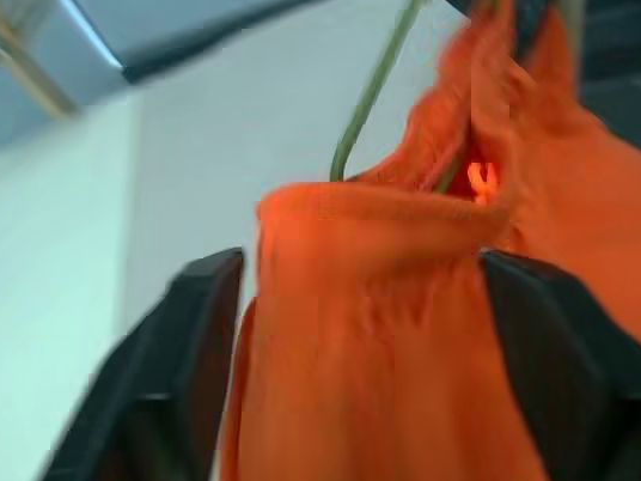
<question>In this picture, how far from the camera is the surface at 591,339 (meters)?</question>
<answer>0.070</answer>
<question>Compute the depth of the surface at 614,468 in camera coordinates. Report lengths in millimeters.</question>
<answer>70</answer>
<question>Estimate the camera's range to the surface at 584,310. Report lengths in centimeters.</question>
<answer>7.4</answer>
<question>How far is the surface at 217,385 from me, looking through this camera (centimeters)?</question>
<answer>7.8</answer>
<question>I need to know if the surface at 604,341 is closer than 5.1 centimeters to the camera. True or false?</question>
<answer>False.</answer>
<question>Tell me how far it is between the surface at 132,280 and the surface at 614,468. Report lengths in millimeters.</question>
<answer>383</answer>
